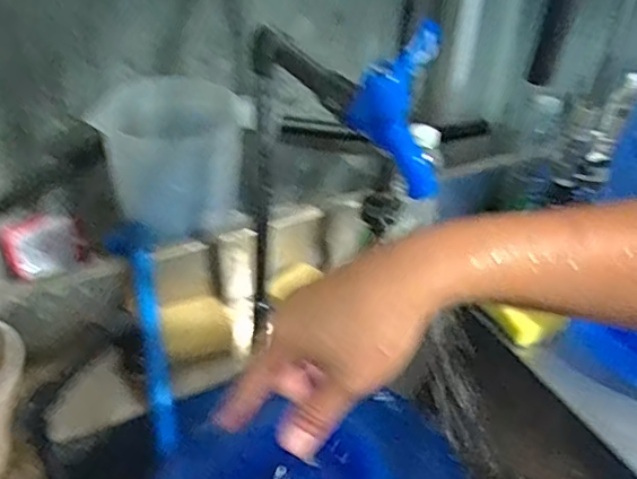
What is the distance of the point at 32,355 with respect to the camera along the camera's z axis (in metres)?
0.686

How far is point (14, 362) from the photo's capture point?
582mm

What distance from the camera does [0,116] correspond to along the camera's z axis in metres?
0.693

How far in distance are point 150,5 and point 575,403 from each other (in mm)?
640

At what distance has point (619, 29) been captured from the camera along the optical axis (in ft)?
3.193

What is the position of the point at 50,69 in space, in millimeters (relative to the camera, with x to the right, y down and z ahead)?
(-292, -185, 695)

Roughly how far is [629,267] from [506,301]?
65 millimetres

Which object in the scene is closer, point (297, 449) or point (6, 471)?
point (297, 449)

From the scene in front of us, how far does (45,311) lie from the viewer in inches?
26.76

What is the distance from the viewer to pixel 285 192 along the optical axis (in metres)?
0.947

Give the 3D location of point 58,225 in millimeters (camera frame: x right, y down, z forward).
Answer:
(-313, -17, 769)

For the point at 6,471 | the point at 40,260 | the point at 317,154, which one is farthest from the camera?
the point at 317,154

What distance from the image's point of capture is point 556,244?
1.056 ft

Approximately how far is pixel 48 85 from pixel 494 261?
1.884 feet

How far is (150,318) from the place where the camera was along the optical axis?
2.232 ft

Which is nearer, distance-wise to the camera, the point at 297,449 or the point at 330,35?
the point at 297,449

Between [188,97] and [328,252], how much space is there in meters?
0.267

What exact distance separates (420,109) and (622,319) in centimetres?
64.9

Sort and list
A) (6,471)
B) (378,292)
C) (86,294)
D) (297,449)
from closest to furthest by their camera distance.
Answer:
(378,292) → (297,449) → (6,471) → (86,294)

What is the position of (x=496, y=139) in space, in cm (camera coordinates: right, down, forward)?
(26.6, -15.0, 95.7)

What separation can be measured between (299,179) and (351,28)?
226mm

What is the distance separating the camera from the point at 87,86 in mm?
718
